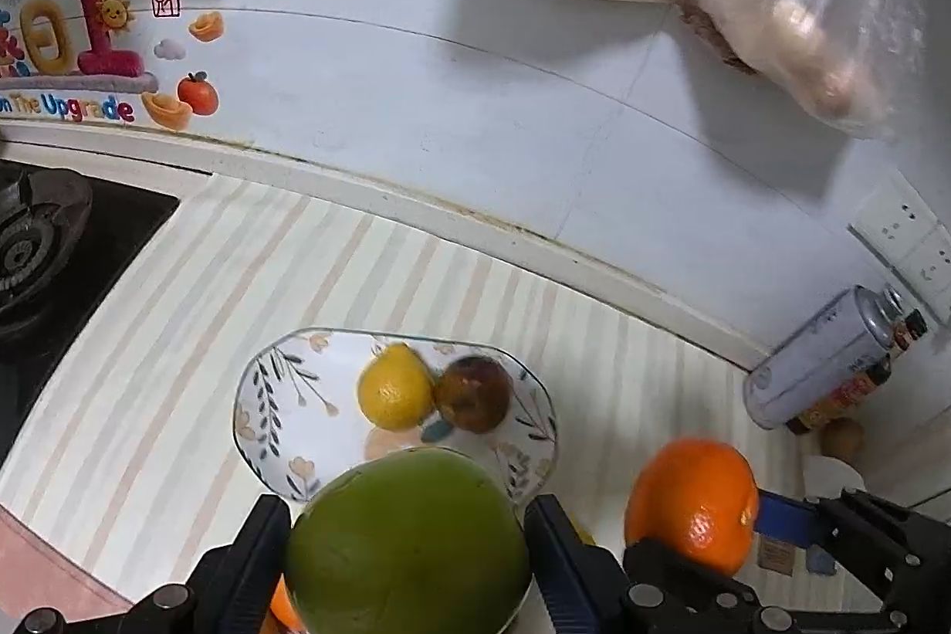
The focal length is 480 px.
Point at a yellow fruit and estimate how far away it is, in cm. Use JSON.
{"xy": [394, 387], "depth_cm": 36.7}
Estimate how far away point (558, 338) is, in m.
0.48
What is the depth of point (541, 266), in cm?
51.1
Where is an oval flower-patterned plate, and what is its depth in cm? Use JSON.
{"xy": [300, 425], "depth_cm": 39.8}
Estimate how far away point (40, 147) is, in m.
0.55
